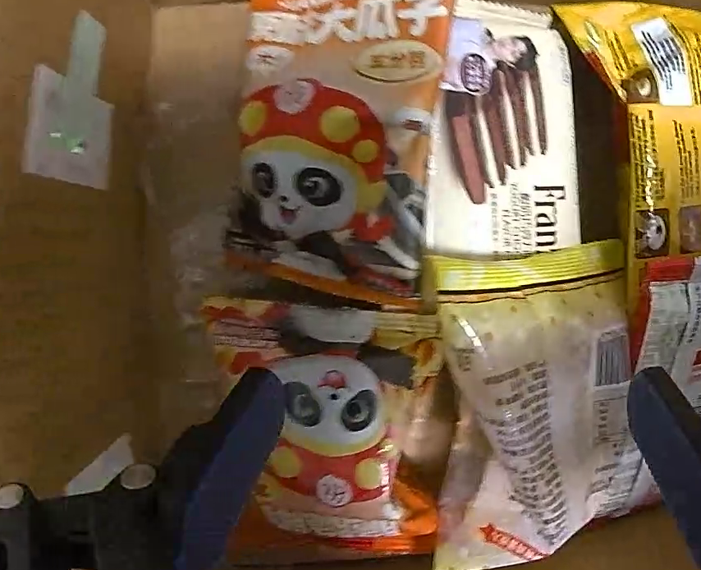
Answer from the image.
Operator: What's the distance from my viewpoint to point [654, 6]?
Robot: That's 5.8 inches.
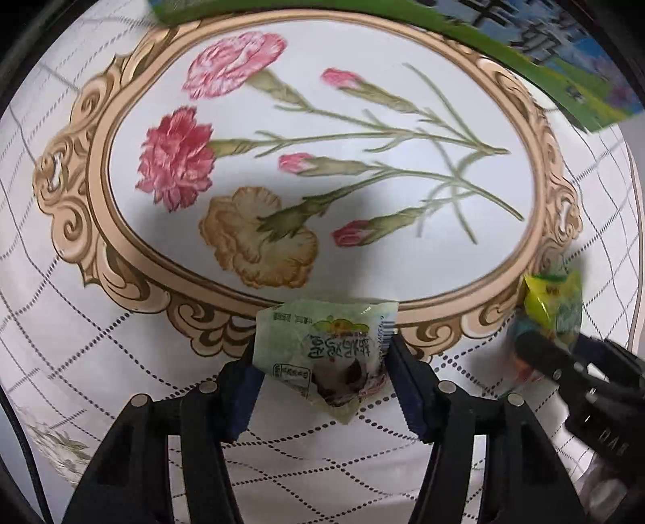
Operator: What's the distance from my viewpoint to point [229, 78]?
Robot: That's 3.0 inches.
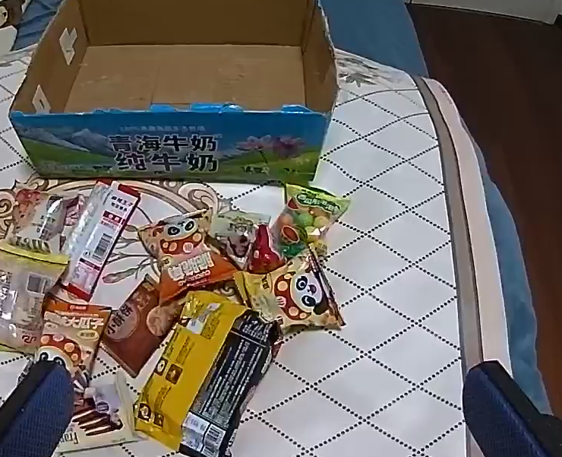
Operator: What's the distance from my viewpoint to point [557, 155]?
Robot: That's 60.6 inches.
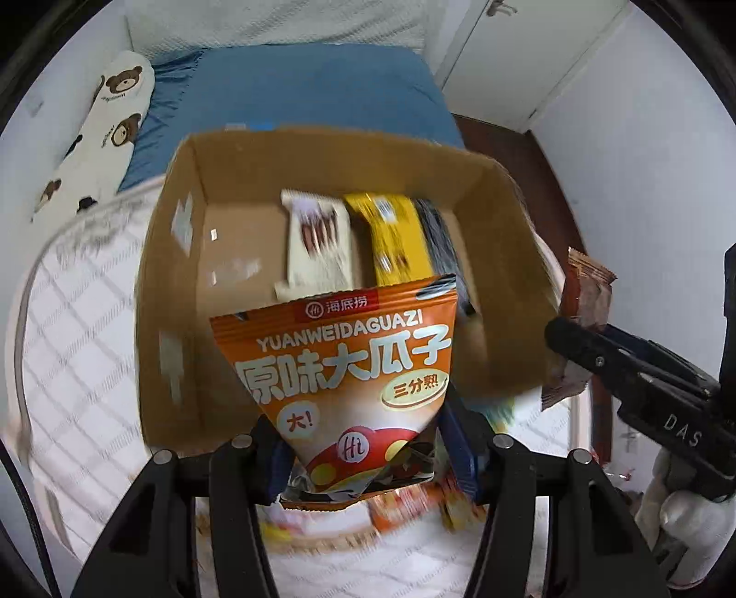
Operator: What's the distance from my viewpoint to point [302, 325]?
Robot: That's 2.8 inches.
